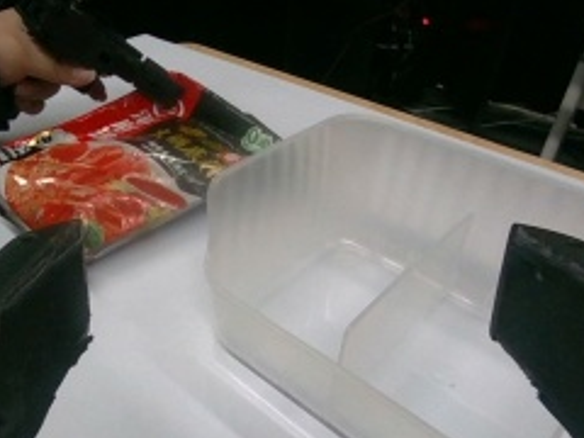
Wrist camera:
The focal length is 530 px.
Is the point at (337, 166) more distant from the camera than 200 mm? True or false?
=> true
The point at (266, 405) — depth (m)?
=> about 0.259 m
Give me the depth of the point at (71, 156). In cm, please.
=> about 36.1 cm
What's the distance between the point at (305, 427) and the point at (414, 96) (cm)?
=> about 215.7 cm
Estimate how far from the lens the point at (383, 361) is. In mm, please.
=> about 286 mm
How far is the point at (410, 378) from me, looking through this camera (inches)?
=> about 11.1 in
